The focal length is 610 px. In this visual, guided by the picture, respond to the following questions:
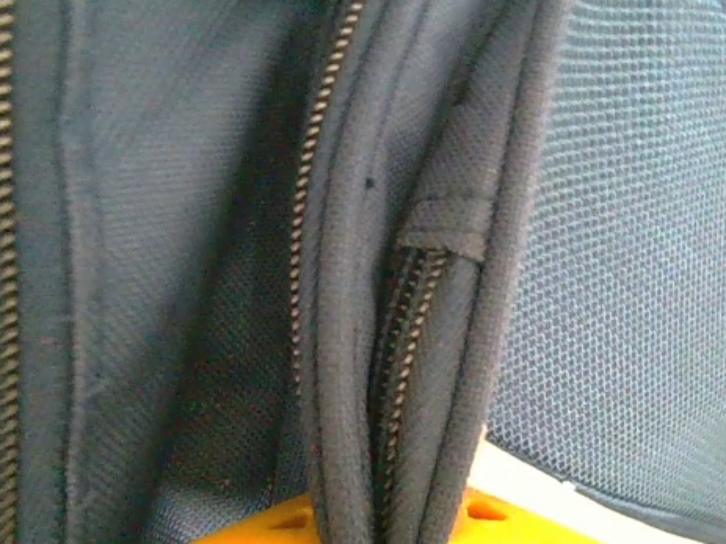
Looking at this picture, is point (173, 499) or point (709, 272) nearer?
point (173, 499)

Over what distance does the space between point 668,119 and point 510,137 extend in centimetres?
5.1

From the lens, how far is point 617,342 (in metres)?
0.11

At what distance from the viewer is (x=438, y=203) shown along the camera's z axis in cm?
7.7

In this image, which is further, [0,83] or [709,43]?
[709,43]

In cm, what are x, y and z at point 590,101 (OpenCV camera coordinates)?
(3.7, -2.8, 9.9)

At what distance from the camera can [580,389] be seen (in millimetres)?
108

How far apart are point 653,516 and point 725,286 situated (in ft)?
0.18

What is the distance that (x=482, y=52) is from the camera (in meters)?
0.08

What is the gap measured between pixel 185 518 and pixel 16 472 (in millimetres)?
29

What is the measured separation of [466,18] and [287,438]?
0.223 feet

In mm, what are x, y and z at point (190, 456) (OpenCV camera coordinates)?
(-27, 29, 95)

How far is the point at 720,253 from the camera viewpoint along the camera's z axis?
13.2 cm

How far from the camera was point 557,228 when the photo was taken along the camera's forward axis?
100 millimetres

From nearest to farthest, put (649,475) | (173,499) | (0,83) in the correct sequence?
(0,83)
(173,499)
(649,475)

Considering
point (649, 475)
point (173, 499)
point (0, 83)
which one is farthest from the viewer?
point (649, 475)

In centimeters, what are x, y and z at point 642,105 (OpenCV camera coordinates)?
(4.9, -2.9, 10.5)

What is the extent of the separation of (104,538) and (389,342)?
0.05 meters

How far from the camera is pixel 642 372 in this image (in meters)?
0.12

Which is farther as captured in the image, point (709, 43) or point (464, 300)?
point (709, 43)

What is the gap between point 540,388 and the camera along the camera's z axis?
103 mm

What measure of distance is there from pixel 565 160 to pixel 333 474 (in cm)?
6.2

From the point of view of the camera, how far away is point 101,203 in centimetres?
7.6
